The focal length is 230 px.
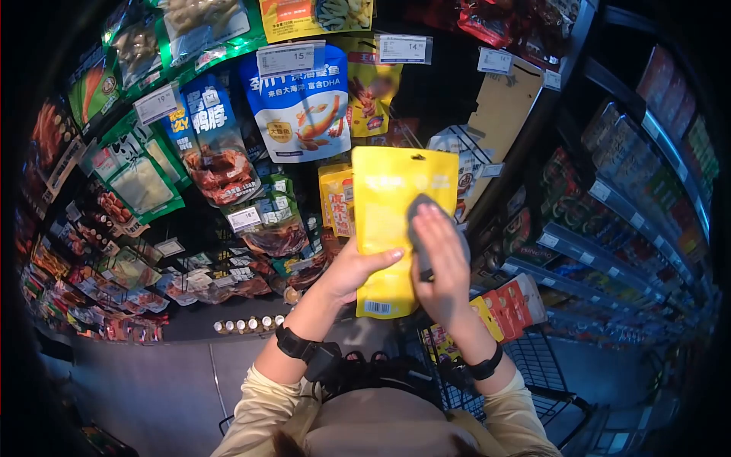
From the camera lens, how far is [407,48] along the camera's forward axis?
0.231m

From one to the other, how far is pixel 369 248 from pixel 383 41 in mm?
270

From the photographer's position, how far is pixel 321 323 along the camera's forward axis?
0.997ft

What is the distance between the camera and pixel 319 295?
29.6cm

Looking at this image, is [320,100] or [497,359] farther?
[320,100]

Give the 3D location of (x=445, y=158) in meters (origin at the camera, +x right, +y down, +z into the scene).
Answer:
(0.102, -0.102, 0.309)

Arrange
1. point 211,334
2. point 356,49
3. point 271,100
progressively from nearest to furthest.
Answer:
1. point 271,100
2. point 356,49
3. point 211,334

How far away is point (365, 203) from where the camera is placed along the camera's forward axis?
0.276 m

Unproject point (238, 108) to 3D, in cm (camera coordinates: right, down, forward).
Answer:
(-28.1, -25.3, 38.0)

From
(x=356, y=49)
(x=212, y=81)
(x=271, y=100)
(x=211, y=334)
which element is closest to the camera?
(x=212, y=81)

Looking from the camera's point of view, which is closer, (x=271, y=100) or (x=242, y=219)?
(x=271, y=100)

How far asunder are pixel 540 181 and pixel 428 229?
2.119ft

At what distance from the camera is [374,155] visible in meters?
0.264

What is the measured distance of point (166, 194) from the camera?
354mm

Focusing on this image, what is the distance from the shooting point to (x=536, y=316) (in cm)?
57.9

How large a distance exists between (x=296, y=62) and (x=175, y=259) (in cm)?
100.1

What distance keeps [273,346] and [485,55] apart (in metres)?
0.537

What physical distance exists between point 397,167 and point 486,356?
0.971 feet

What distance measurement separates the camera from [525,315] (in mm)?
613

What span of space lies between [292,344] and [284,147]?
1.160 feet

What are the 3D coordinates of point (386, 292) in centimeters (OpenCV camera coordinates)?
(2.0, 8.9, 32.4)

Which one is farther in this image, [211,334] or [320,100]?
[211,334]

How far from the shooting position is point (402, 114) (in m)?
0.632
